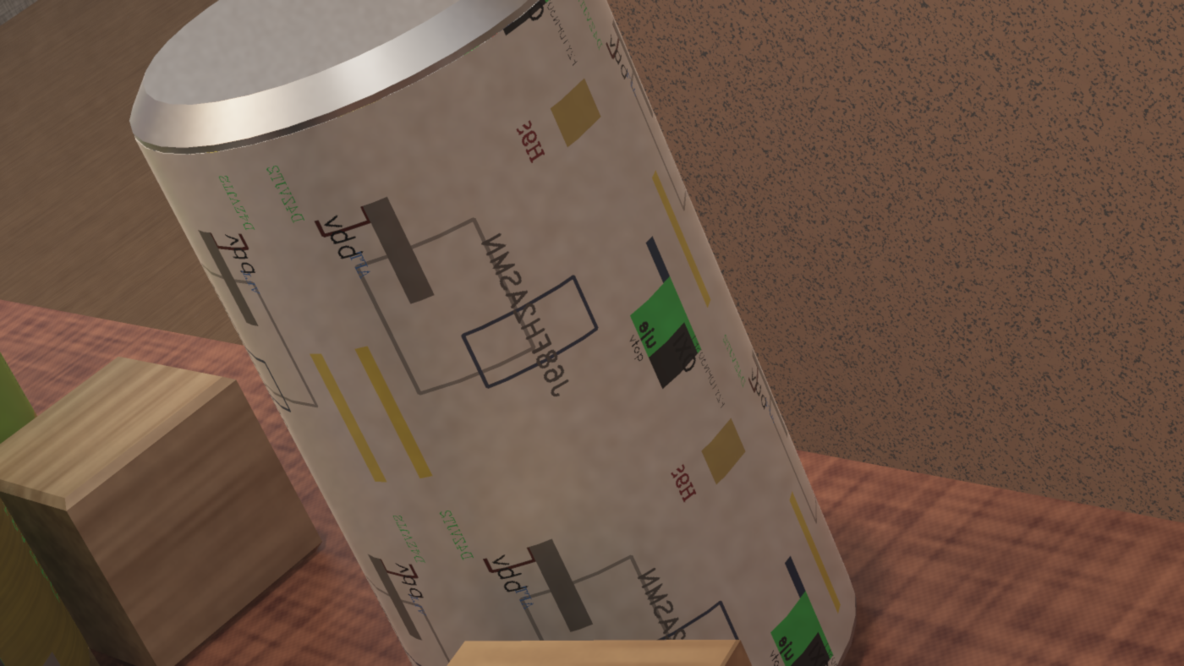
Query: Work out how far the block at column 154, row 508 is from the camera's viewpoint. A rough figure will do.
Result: 444 millimetres.
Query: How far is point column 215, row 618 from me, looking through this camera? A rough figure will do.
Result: 454 millimetres.
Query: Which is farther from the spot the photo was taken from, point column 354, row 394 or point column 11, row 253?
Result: Point column 11, row 253.
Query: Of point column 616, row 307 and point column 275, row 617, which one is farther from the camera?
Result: Point column 275, row 617.
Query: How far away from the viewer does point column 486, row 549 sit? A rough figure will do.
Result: 337 millimetres.
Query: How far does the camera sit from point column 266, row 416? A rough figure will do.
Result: 531 millimetres.
